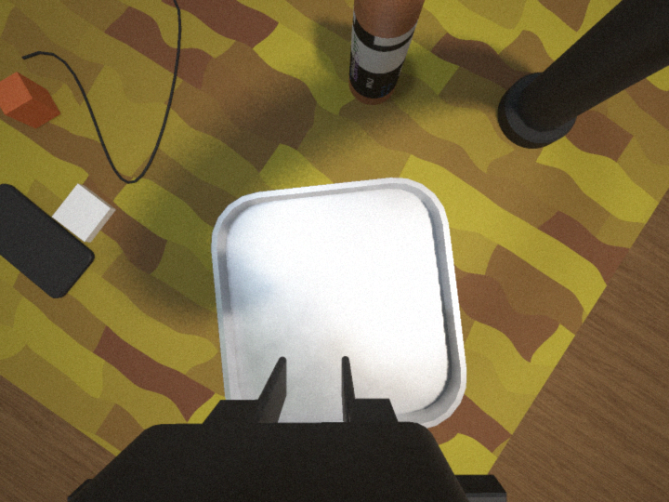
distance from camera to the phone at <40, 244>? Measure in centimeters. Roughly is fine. It's 36 centimeters away.
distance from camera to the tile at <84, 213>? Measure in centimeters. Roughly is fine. It's 36 centimeters away.
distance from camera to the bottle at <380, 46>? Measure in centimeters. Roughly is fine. It's 27 centimeters away.
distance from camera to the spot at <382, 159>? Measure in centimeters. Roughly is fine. It's 37 centimeters away.
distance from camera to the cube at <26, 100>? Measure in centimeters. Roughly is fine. It's 34 centimeters away.
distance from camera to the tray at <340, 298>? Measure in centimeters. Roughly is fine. It's 36 centimeters away.
